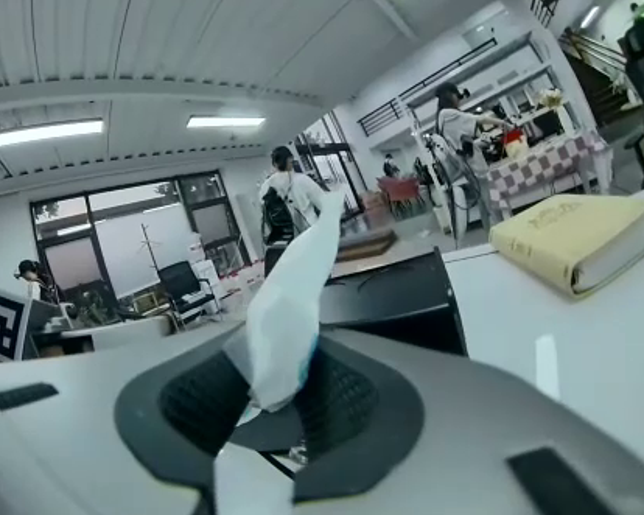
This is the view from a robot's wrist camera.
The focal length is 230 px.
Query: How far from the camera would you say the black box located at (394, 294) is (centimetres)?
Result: 26.8 cm.
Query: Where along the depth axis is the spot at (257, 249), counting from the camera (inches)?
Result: 179.3 in.
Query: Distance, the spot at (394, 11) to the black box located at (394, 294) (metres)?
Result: 3.208 m.
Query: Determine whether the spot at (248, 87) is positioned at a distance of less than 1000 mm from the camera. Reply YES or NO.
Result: NO.
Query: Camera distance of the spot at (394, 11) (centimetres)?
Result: 176.7 cm.
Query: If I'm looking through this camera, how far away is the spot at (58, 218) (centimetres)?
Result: 223.7 cm.
